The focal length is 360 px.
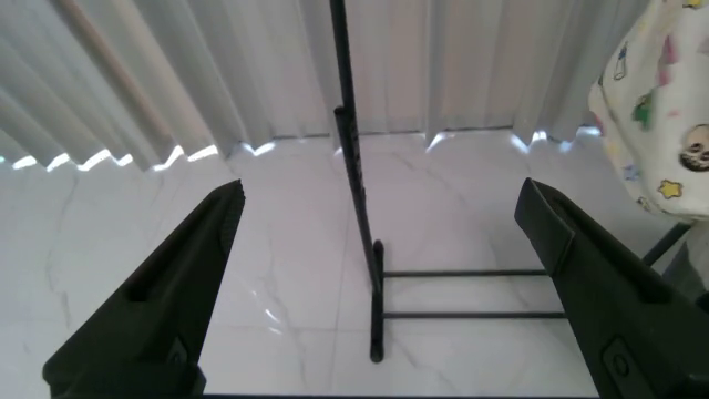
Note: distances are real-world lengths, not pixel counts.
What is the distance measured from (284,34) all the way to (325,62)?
0.168 meters

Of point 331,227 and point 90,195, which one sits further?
point 90,195

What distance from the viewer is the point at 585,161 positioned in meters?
1.430

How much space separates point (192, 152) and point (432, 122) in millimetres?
1094

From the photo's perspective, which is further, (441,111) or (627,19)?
(441,111)

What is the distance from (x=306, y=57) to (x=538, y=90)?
869mm

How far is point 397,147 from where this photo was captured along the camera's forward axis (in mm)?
1581

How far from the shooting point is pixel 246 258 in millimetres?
1309

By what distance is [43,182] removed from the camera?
166.5 cm

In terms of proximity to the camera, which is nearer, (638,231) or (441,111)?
(638,231)

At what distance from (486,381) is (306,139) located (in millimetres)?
1173

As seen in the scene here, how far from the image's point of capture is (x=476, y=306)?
3.653 feet

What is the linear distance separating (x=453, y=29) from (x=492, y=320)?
0.950m

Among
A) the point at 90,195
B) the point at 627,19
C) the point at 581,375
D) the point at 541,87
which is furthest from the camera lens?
the point at 90,195

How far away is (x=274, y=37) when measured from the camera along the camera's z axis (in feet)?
4.042

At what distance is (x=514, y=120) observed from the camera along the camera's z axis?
4.958 ft

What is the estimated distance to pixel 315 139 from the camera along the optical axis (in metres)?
1.642

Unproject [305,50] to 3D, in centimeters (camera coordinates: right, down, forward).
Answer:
(-17.1, -53.2, 126.8)

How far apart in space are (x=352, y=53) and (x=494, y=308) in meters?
0.984

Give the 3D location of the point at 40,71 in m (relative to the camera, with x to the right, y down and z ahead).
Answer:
(-1.184, -0.490, 1.343)

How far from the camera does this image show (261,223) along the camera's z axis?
1400mm

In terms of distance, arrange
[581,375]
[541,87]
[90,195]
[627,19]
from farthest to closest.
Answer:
[90,195], [541,87], [627,19], [581,375]

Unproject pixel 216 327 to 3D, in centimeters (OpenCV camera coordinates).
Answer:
(-44.1, 40.6, 115.2)
